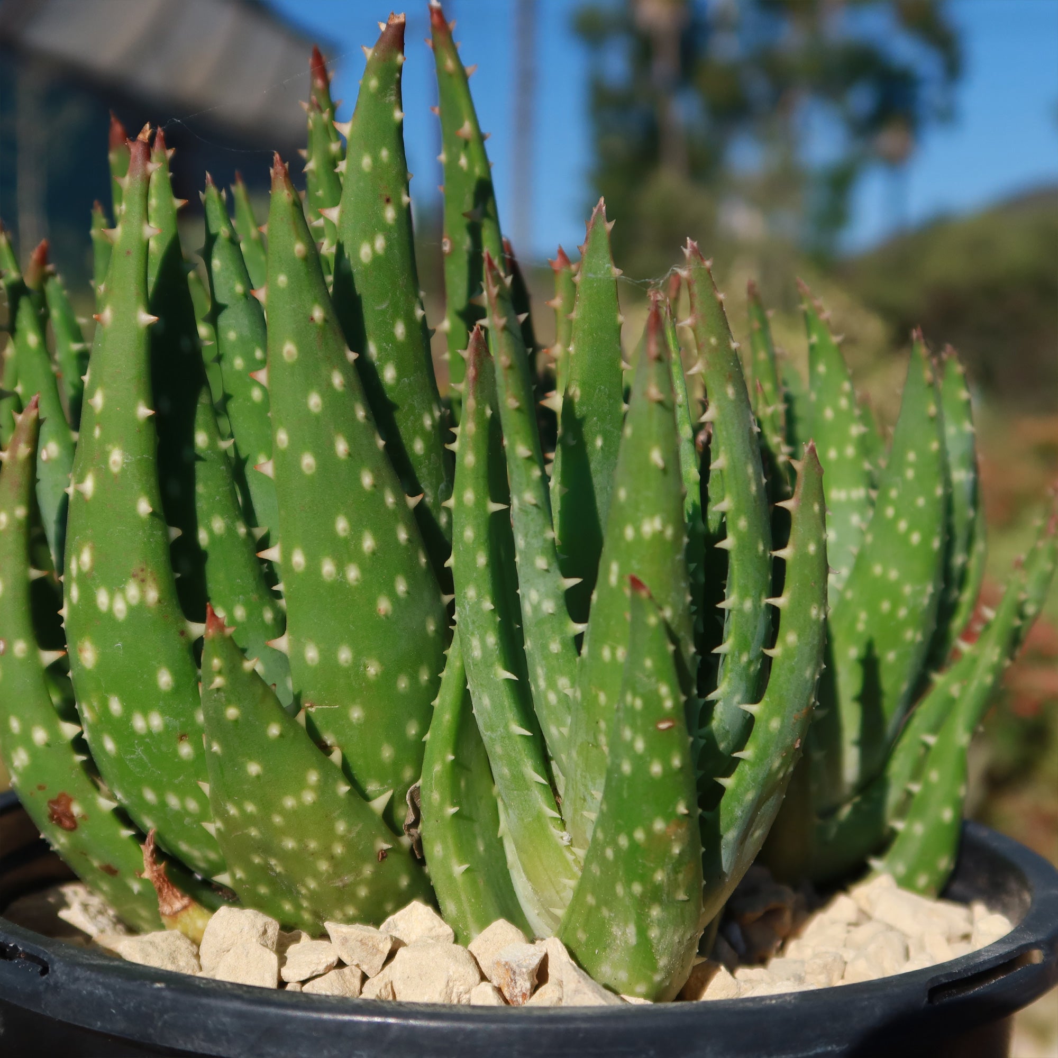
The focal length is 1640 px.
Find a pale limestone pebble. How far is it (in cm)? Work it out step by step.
Position in the image: (154, 949)
Opposite edges: (95, 938), (198, 957)
Span in the image = sqrt((198 - 95)^2 + (957 - 938)^2) = 105 px
Physical span ≈ 1.5 cm
Depth = focal length * physical span / span in the image = 1640 * 1.5 / 105 = 23.4 cm
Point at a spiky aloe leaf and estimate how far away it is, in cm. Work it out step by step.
Position in the image: (132, 573)
Opposite edges: (132, 145), (169, 848)
Span in the image = sqrt((169 - 132)^2 + (848 - 145)^2) = 704 px
Physical span ≈ 10.2 cm
Depth = focal length * physical span / span in the image = 1640 * 10.2 / 704 = 23.8 cm
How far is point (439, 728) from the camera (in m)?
0.238
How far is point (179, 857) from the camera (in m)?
0.251
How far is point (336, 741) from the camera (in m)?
0.239
